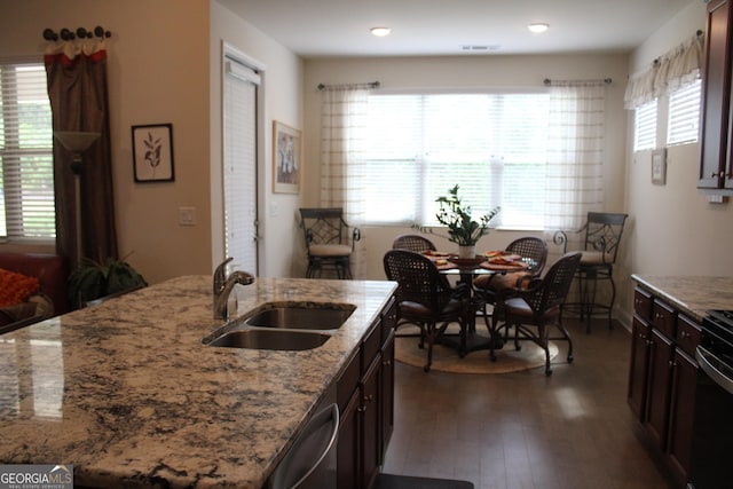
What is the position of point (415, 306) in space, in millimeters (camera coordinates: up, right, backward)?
(-472, 371, -4172)

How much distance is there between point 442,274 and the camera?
409 cm

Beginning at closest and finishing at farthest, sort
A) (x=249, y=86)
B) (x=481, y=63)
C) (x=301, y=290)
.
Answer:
(x=301, y=290) → (x=249, y=86) → (x=481, y=63)

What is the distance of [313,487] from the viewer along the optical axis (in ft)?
3.25

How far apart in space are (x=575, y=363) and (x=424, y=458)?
6.46 feet

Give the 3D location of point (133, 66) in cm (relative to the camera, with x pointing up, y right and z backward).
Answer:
(126, -165, -388)

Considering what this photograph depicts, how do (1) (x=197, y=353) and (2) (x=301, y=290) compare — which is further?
(2) (x=301, y=290)

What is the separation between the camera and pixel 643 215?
508cm

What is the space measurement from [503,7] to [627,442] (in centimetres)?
311

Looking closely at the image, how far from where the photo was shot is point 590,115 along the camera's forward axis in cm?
563

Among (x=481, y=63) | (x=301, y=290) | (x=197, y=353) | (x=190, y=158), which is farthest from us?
(x=481, y=63)

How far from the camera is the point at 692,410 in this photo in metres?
2.16

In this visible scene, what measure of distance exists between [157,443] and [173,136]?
3.26 metres

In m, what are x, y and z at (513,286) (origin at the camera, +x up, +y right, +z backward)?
(-0.32, 1.10, -4.09)

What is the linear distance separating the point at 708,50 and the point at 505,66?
3.08m

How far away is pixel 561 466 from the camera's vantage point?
266cm

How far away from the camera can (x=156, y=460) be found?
934mm

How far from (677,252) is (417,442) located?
262 cm

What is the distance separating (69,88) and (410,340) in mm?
3320

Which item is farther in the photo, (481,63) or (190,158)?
(481,63)

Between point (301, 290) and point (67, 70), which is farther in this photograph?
point (67, 70)

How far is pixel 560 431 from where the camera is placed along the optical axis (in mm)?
3045

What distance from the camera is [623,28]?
465cm
